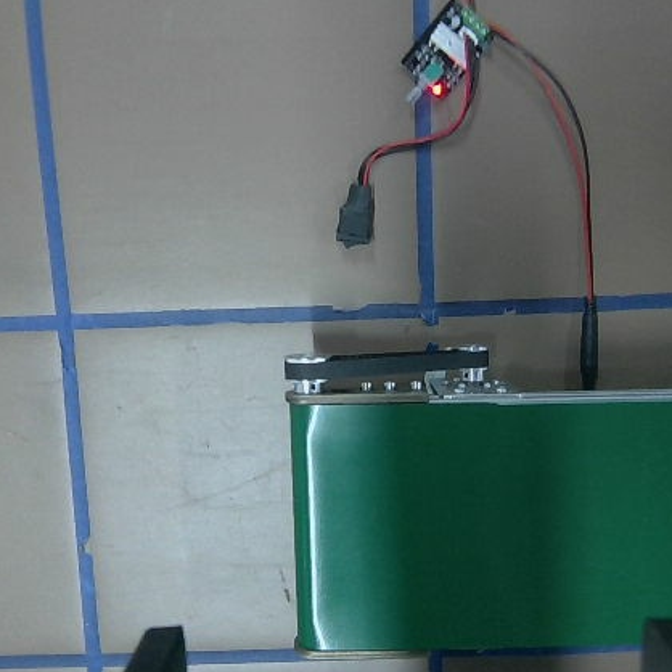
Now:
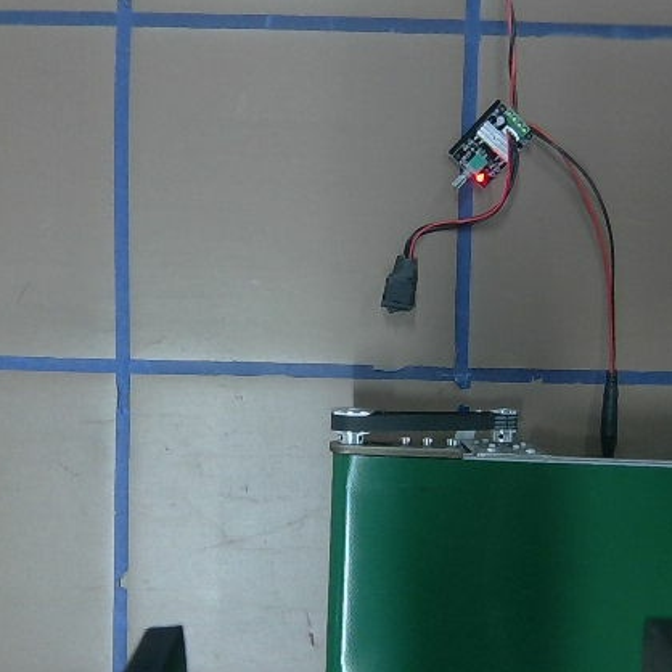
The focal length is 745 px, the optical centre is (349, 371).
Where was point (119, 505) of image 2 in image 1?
[75, 469]
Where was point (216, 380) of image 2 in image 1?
[165, 331]
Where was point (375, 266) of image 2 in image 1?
[328, 196]
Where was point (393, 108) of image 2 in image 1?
[336, 16]
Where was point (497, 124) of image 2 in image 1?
[453, 26]
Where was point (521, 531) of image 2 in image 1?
[495, 475]
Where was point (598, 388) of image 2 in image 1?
[576, 316]
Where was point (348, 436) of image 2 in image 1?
[304, 385]
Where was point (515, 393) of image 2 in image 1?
[487, 327]
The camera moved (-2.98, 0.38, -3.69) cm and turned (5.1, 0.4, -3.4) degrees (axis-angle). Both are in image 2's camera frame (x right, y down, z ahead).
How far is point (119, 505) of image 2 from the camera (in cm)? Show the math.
Match in image 1: (75, 469)
Lens distortion: small
Corrected for the turn = (75, 469) rotated by (-5.1, -0.4, 3.4) degrees = (58, 521)
Shift in x = 58 - 119 = -61 px
Pixels from centre = 58 - 349 = -291 px
Depth = (focal length * move right - pixels from centre * move ahead) / shift = (745 * (-2.98) - (-291) * (-3.69)) / (-61) = (-2220.1 - 1073.79) / (-61) = -3293.89 / (-61) = 54.0 cm
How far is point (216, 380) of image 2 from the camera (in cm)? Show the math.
Match in image 1: (165, 331)
Lens distortion: small
Corrected for the turn = (165, 331) rotated by (-5.1, -0.4, 3.4) degrees = (160, 386)
Shift in x = 160 - 216 = -56 px
Pixels from centre = 160 - 349 = -189 px
Depth = (focal length * move right - pixels from centre * move ahead) / shift = (745 * (-2.98) - (-189) * (-3.69)) / (-56) = (-2220.1 - 697.41) / (-56) = -2917.51 / (-56) = 52.1 cm
